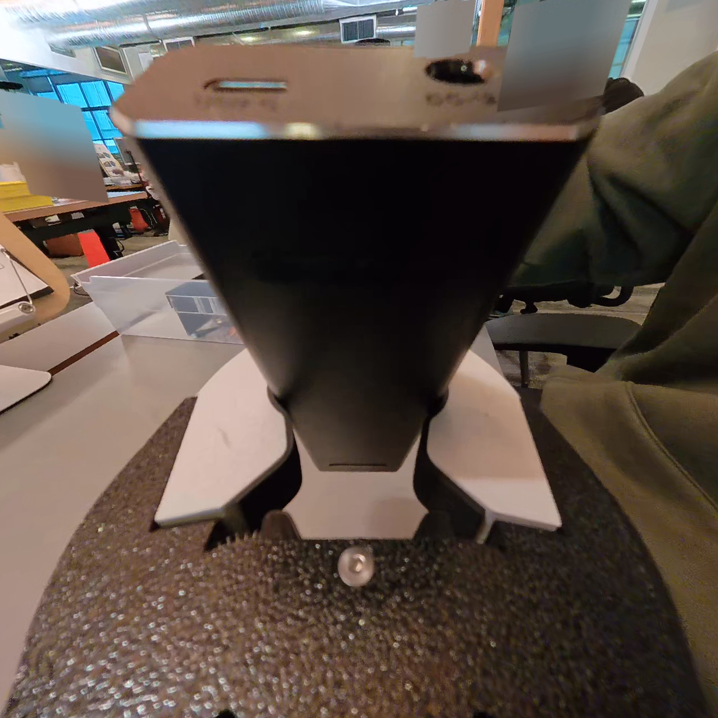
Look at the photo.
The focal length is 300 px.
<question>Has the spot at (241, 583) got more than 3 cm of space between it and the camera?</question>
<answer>Yes</answer>
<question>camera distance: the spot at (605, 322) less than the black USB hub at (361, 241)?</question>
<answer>No</answer>
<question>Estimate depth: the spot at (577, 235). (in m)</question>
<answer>Maybe 0.307 m.</answer>
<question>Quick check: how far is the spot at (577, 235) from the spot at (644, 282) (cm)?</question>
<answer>Roughly 8.9 cm.</answer>
